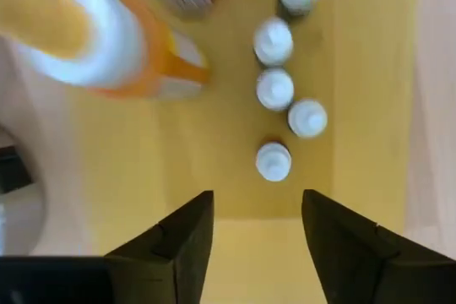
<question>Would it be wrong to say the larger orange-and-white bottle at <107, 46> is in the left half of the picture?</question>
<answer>no</answer>
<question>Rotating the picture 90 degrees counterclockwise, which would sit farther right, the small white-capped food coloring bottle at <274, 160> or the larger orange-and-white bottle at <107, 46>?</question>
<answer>the small white-capped food coloring bottle</answer>
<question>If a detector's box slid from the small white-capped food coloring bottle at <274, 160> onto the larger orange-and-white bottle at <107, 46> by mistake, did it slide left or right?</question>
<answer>left</answer>
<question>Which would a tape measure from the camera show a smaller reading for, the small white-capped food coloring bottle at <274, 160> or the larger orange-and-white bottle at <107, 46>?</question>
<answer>the larger orange-and-white bottle</answer>
